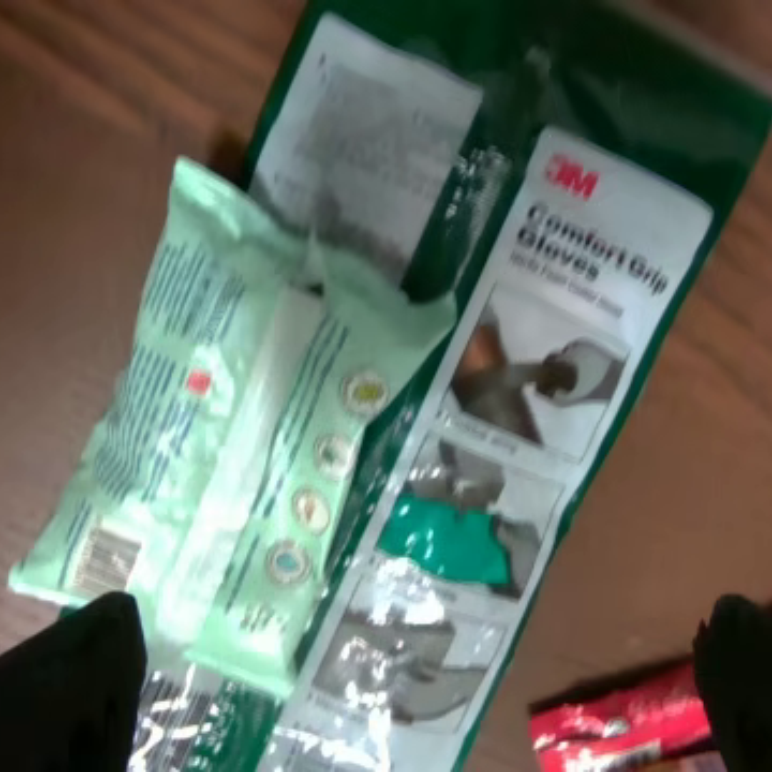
Operator: Which way should the gripper move sideways to back away from the barcode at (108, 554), left or right, from the camera's view?
Robot: right
Operator: Judging by the camera image, is 'the gripper is not to the right of the barcode' false or true?
Robot: false
Operator: Which of the pale green wipes pack or the barcode leaves more empty space between itself and the bottom of the image?
Robot: the pale green wipes pack
Operator: Scanning upward from the bottom edge of the image, which of the pale green wipes pack or the barcode do you hit first?
Robot: the barcode
